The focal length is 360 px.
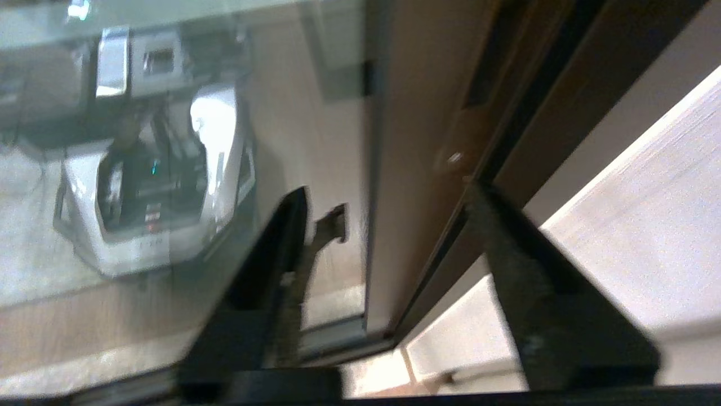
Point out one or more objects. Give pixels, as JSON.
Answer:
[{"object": "small round lock", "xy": [453, 159]}]

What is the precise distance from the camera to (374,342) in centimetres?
117.2
